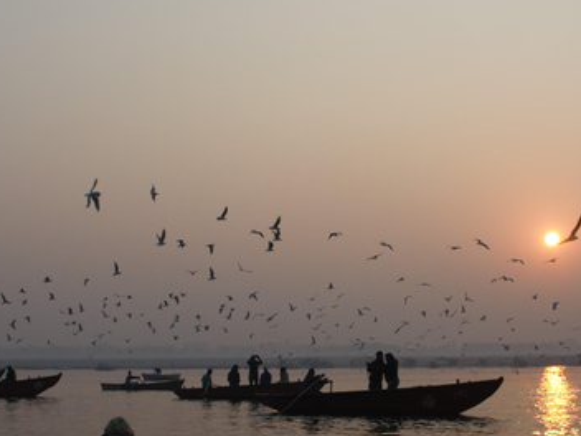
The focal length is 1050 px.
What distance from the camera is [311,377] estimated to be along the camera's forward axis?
44235mm

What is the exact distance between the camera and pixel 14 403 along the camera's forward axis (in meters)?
59.7

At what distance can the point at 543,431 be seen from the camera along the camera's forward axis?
3557 cm

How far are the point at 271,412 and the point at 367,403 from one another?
359 inches

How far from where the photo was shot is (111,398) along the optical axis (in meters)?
67.7

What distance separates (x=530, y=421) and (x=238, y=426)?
1145 cm

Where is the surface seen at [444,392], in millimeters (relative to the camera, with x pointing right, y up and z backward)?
(5913, -6691, -39964)

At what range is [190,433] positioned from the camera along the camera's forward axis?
3663 centimetres

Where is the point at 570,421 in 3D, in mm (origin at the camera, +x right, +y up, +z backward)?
(11093, -8118, -40909)

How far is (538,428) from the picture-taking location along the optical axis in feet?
122

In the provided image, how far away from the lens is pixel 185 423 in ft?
138

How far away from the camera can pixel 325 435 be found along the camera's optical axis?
34.3m

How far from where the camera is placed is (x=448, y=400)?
131ft

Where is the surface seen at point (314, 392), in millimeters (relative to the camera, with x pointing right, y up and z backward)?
(974, -6937, -41960)
